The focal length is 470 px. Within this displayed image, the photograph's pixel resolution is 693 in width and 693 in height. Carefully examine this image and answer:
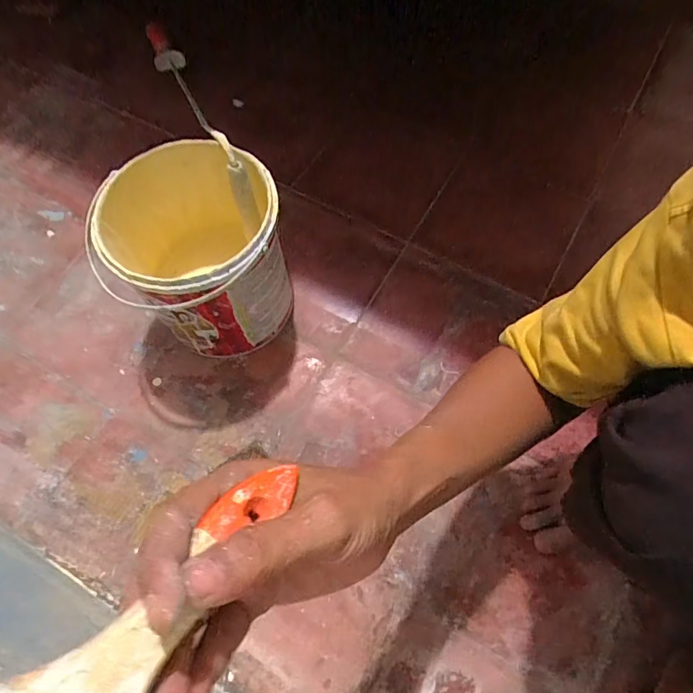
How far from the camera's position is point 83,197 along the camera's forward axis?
0.703m

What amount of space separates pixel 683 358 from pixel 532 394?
0.372 ft

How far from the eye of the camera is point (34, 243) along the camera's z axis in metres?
0.669

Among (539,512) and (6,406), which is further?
(6,406)

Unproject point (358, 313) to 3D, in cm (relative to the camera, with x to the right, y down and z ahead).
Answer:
(1.5, -4.3, 61.2)

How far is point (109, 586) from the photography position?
1.618 ft

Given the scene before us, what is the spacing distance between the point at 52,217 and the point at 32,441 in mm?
333

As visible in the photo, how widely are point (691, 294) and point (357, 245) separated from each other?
0.451 meters

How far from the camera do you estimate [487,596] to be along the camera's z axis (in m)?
0.490

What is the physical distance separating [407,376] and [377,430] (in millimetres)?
78

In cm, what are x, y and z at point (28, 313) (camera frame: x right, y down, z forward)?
(-42.6, -4.4, 62.9)

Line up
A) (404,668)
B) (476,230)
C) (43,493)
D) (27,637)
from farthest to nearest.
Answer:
(476,230), (43,493), (404,668), (27,637)

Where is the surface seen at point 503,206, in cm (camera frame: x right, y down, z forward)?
(23.9, -21.2, 71.2)

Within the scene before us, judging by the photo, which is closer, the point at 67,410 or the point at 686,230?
the point at 686,230

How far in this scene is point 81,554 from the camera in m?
0.506

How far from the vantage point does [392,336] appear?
59.8cm

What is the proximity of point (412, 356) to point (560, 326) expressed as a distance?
283 mm

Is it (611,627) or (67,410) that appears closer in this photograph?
(611,627)

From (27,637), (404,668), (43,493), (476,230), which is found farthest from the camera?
(476,230)

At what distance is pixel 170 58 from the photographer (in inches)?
30.06

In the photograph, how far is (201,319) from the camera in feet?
1.634

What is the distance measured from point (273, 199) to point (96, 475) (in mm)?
372

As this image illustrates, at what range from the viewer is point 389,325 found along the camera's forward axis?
603 millimetres
